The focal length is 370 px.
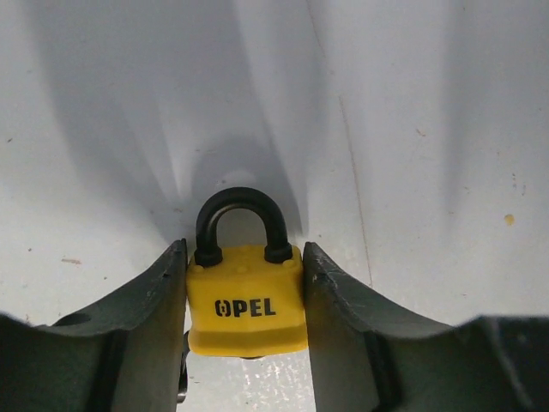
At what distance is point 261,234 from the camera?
15.2cm

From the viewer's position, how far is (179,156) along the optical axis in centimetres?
13.3

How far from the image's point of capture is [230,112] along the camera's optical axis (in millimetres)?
129

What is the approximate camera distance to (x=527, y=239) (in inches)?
6.89

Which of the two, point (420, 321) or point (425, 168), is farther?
point (425, 168)

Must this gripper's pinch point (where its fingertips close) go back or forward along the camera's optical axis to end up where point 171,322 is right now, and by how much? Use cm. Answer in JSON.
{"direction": "back", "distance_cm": 4.3}

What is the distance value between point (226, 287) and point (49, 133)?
3.19 inches

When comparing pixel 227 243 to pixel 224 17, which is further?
pixel 227 243

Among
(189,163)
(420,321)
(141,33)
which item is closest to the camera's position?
(420,321)

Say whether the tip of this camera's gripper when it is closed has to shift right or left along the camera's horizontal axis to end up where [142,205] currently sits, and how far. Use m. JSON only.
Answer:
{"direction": "left", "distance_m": 0.041}

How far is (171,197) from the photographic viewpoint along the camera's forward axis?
0.457 feet

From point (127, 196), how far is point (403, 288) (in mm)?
130

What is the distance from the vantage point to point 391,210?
0.157 metres

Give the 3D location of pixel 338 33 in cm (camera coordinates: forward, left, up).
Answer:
(12.4, -2.1, 5.7)

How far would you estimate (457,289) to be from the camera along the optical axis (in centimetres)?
18.3

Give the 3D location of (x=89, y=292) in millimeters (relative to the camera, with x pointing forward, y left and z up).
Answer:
(152, 79, -37)

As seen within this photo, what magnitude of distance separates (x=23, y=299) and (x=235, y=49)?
132 millimetres

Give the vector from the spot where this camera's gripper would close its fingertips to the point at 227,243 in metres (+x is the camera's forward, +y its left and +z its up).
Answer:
(0.002, 0.009, 0.004)

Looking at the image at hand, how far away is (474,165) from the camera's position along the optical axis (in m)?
0.154

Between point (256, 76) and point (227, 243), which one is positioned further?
point (227, 243)

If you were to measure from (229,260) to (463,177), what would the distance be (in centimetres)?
10.1

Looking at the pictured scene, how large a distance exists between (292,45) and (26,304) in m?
0.148

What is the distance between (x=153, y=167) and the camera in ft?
0.436

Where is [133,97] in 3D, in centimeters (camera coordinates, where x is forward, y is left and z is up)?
(12.2, 4.8, 3.7)

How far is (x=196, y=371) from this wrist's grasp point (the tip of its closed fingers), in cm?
7.6

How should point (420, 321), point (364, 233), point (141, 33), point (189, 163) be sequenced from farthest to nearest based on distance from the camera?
1. point (364, 233)
2. point (189, 163)
3. point (141, 33)
4. point (420, 321)

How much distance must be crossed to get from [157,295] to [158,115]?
0.211ft
